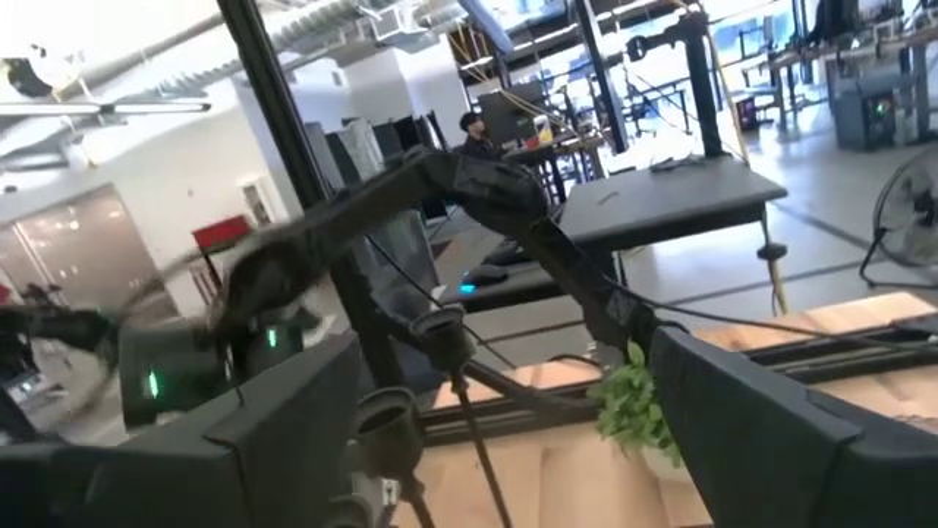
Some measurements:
In the tool frame, the plant's up/down displacement from the approach line is 0.266 metres down.
The plant has a depth from the camera of 0.486 metres.
The left/right displacement of the plant relative to the tool tip is 0.159 metres right.
